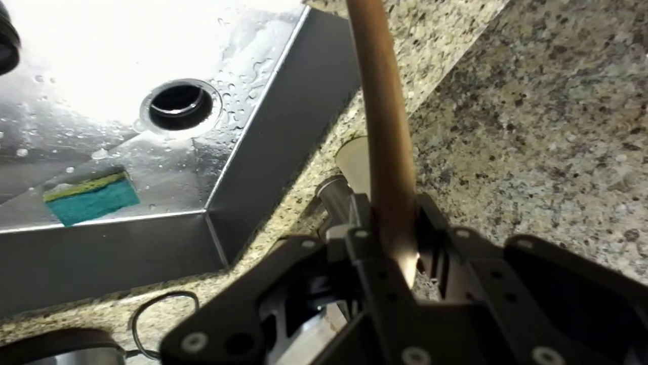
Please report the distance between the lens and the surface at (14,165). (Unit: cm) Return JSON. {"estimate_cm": 48.5}
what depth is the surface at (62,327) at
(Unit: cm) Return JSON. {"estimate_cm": 57.4}
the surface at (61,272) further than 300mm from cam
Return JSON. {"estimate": true}
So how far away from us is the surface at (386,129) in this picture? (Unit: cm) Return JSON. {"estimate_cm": 15.3}
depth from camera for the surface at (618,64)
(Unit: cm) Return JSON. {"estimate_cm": 35.4}
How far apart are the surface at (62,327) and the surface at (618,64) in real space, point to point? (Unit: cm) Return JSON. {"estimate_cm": 79.5}
